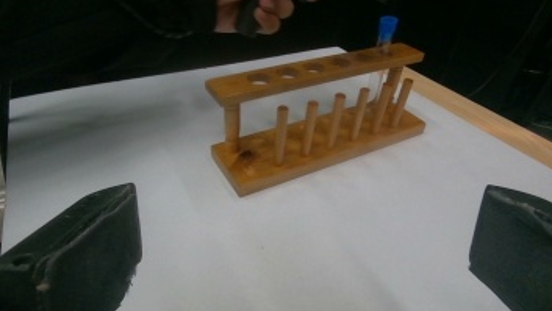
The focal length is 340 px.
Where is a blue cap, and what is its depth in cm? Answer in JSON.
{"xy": [388, 21], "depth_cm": 32.9}
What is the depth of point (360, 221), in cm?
29.1
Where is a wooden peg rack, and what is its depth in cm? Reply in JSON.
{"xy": [261, 158], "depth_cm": 32.7}
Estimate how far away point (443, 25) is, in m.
1.392
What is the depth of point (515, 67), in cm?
132.3
